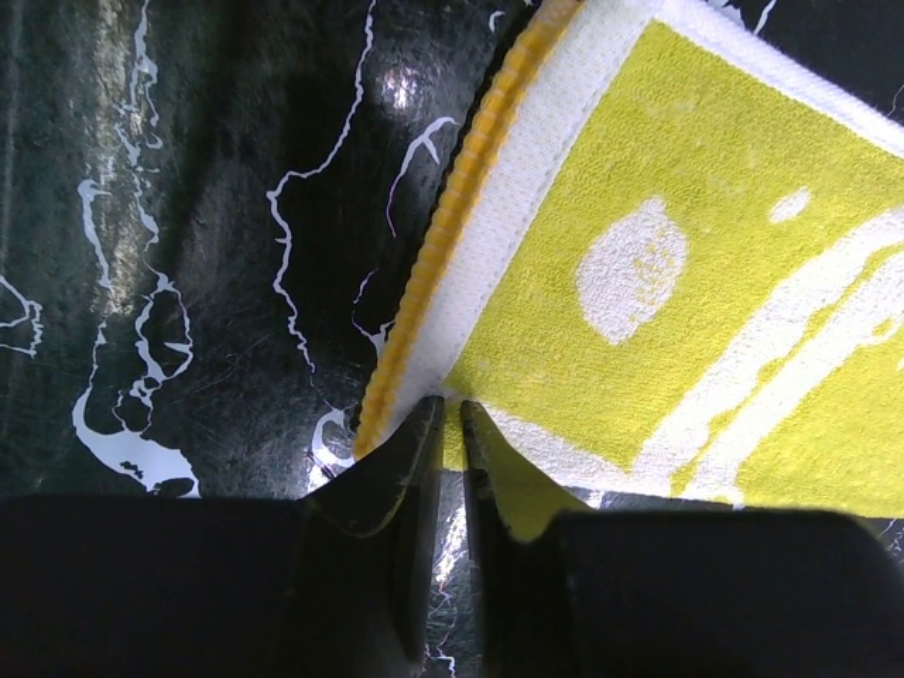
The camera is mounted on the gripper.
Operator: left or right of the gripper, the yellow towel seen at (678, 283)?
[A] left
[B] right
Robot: [B]
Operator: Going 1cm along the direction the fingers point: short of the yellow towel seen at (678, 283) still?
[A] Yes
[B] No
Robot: [A]
